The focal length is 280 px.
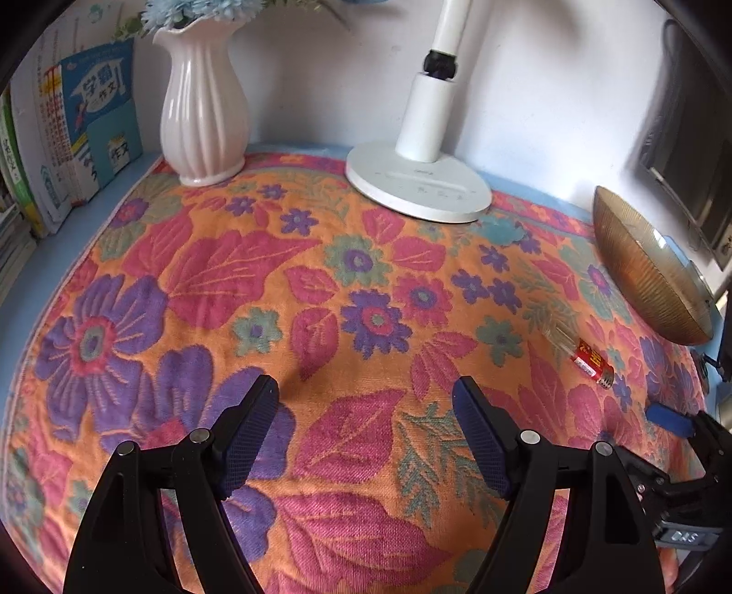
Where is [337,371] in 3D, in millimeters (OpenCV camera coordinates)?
(-12, 32, 136)

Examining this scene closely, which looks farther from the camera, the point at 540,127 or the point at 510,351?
the point at 540,127

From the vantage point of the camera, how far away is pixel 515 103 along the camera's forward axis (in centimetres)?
27.6

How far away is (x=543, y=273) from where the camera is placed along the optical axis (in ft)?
0.717

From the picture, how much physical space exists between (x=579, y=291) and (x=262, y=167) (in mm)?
341

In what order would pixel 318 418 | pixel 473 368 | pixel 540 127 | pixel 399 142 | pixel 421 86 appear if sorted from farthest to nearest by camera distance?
1. pixel 540 127
2. pixel 399 142
3. pixel 421 86
4. pixel 473 368
5. pixel 318 418

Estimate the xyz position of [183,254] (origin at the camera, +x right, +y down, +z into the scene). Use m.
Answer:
(-0.123, -0.035, 0.163)

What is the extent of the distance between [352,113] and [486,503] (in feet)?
1.349

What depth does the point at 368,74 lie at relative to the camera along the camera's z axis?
263 mm

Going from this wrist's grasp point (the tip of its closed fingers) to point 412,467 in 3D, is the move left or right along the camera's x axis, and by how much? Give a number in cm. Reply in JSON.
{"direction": "right", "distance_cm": 2.3}

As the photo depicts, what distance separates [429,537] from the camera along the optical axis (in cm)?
9.0

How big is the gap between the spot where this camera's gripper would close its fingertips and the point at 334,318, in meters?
0.040

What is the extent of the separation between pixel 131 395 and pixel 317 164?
0.260 meters

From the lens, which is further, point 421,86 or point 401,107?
point 401,107

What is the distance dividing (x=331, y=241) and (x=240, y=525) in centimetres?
17.9

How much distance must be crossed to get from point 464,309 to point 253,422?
142 millimetres

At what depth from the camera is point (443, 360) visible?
5.88 inches

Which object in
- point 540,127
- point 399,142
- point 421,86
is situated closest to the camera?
point 421,86

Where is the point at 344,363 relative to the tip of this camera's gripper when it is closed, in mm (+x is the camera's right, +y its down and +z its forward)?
(-9, -6, 9)

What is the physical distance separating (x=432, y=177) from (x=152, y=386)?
286mm

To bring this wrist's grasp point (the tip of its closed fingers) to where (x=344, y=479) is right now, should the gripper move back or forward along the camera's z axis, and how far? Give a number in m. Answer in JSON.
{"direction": "back", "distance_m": 0.027}

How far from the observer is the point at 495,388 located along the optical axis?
0.465 ft

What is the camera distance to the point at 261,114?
0.976 feet

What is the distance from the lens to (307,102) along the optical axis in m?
0.292

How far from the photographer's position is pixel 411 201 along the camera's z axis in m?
0.221

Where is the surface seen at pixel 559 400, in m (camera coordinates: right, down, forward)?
(0.126, 0.061, 0.140)

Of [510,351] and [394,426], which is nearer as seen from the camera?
[394,426]
